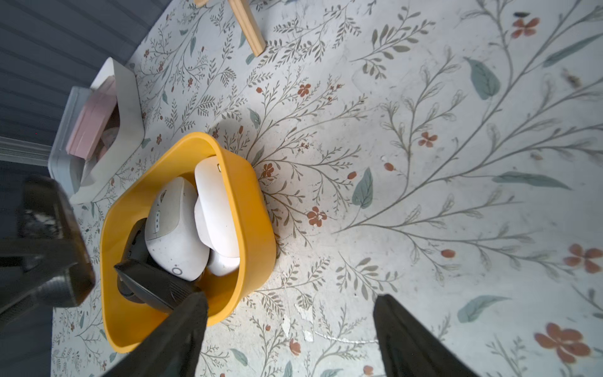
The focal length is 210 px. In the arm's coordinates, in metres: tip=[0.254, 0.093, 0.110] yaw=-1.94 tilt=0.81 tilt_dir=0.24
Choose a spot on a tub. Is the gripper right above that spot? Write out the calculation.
Tub: at (251, 208)
Spot straight below the gripper: (354, 266)
Error right in the picture: about -0.082 m
Error up in the picture: about 0.046 m
Picture right, in the arm's axes = (cos(yaw), sin(yaw)) = (cos(-1.94), sin(-1.94)) = (-0.361, -0.933)
Picture up, in the arm's axes = (-sin(yaw), cos(yaw)) = (0.933, -0.361)
Move = error right * picture right + error up * picture up = -0.082 * (-0.361, -0.933) + 0.046 * (0.933, -0.361) = (0.073, 0.060) m
Goal = tip + move = (0.254, 0.093) + (0.073, 0.060) = (0.327, 0.153) m
Distance to move = sqrt(0.073^2 + 0.060^2) = 0.094 m
Lined up (within 0.02 m)? 0.094 >= 0.02, so no
